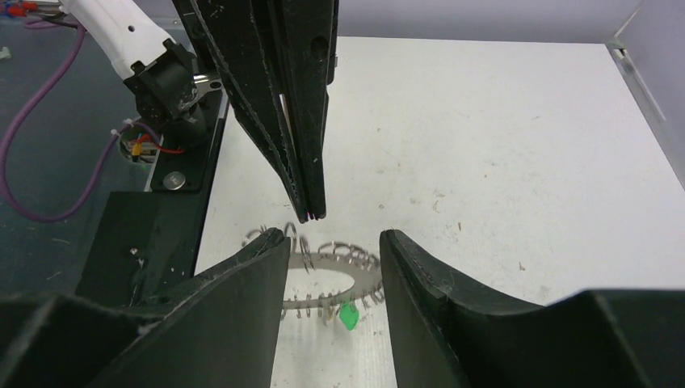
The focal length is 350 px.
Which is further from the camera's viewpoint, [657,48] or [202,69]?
[657,48]

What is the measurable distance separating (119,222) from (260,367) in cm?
45.2

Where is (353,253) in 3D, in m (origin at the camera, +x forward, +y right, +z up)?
(0.456, 0.017, -0.078)

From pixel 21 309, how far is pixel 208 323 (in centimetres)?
3.6

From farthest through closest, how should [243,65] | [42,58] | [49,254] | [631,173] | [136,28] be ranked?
[42,58], [631,173], [49,254], [136,28], [243,65]

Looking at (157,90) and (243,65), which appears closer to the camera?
(243,65)

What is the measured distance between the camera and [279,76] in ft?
0.477

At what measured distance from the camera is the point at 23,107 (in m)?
0.555

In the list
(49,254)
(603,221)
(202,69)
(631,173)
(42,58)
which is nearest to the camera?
(202,69)

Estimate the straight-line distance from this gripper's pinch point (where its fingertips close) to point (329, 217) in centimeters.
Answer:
33.2

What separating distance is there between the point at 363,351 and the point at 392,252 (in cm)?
32.3

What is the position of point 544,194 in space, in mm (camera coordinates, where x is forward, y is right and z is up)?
(511, 300, -1)

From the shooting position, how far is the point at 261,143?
18.8 centimetres

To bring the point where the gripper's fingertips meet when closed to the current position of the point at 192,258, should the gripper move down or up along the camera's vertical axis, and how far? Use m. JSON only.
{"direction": "down", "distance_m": 0.064}

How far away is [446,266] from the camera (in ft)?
0.330

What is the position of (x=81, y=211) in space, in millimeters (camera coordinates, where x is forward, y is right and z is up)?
(471, -351, -24)

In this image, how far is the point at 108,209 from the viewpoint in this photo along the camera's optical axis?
47.1 cm

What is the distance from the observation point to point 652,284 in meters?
0.450

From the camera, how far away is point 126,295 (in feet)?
1.370

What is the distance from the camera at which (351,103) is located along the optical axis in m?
0.584

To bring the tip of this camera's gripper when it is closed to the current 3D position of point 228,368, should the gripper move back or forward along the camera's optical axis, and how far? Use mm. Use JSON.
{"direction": "back", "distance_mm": 75}

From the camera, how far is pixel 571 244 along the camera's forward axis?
47.3cm

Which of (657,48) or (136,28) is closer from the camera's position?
(136,28)

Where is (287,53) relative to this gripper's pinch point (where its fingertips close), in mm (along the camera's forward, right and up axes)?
(-11, -18, 74)

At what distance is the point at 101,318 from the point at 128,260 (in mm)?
470

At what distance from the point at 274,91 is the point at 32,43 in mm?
748

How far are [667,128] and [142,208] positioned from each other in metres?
0.845
